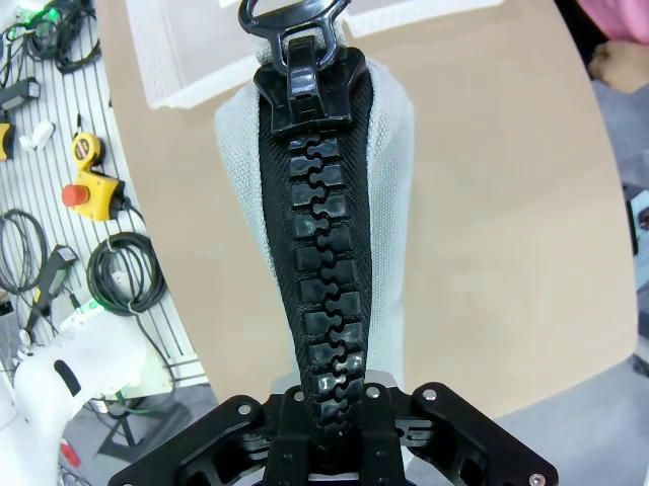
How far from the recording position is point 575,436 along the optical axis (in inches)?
52.93

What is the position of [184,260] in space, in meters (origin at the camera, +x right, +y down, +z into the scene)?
(-0.177, 0.014, 0.439)

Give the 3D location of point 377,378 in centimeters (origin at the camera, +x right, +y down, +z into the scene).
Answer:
(1.7, 4.1, 11.3)

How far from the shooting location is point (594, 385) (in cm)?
129.7

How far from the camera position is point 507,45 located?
0.35 meters

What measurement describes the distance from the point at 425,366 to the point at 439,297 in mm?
90

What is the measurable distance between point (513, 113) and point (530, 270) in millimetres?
185

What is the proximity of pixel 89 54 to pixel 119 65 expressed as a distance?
0.808 feet

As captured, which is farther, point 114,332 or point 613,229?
point 114,332

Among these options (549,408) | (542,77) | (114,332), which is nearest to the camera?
(542,77)

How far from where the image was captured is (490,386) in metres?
0.42

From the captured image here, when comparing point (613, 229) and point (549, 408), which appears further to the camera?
point (549, 408)

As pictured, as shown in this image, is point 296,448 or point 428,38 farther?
point 428,38

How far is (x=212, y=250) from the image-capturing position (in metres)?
0.43

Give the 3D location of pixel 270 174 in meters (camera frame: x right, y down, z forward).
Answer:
(-0.014, -0.020, 0.094)

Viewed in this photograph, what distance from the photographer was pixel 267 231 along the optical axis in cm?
9.5

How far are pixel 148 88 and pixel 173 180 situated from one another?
12.5cm

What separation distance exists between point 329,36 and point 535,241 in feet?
1.25

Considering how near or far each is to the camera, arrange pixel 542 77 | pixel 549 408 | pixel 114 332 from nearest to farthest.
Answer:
pixel 542 77, pixel 114 332, pixel 549 408

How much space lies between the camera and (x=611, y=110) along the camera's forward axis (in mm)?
1114

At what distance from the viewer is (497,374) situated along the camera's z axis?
0.42 metres

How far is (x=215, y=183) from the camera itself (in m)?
0.42

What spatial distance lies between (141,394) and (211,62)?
0.60 m
